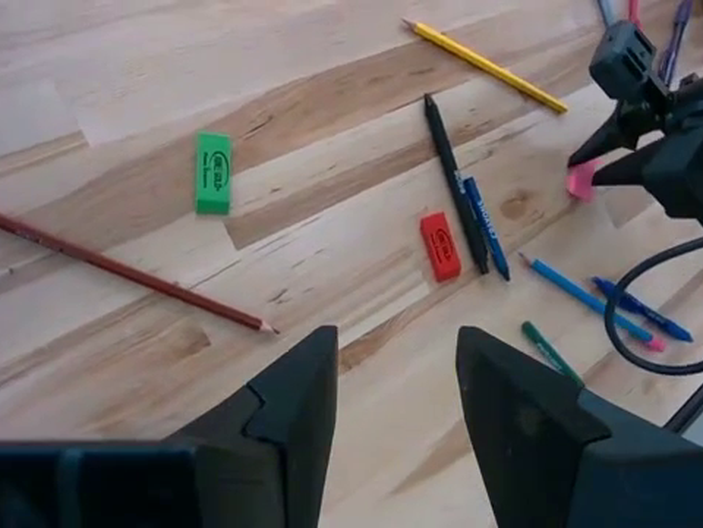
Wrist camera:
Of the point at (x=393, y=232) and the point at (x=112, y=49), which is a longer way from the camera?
The farther one is the point at (x=393, y=232).
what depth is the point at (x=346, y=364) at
Somewhere near 12.4 inches.
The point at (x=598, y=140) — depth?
I'd estimate 15.0 inches.
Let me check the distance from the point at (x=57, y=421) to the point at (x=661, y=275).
Roughly 19.7 inches in a straight line.
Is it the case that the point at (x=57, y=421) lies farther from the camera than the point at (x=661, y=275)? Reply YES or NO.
NO
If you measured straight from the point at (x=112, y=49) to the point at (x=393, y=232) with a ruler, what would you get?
Somewhere around 8.2 inches.
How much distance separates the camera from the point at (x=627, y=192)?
Close to 17.3 inches.
